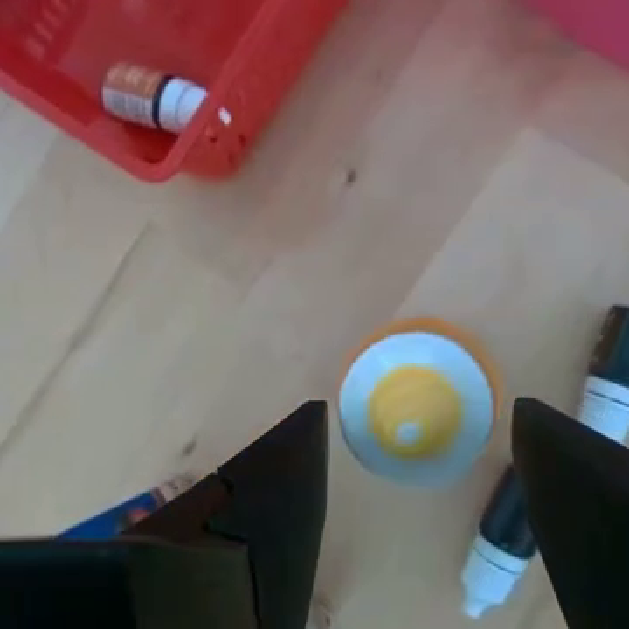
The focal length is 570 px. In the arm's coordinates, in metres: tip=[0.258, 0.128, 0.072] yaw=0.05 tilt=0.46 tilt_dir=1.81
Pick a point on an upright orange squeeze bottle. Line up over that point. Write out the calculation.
Upright orange squeeze bottle: pixel (414, 407)
Spot straight below the gripper: (416, 418)
Offset right in the picture ≈ -0.001 m
Offset up in the picture ≈ 0.003 m
Picture right, in the arm's axes = (cos(yaw), sin(yaw)) = (cos(0.05), sin(0.05)) = (0.999, 0.050)
Picture up, in the arm's axes = (-sin(yaw), cos(yaw)) = (-0.050, 0.999)
Move = offset right * picture right + offset up * picture up = -0.001 * (0.999, 0.050) + 0.003 * (-0.050, 0.999) = (-0.001, 0.003) m
Target = tip + move = (0.258, 0.128) + (-0.001, 0.003) = (0.257, 0.131) m
Distance to move = sqrt((-0.001)^2 + 0.003^2) = 0.003 m
Lined up to begin with (within 0.02 m)? 0.003 < 0.02, so yes
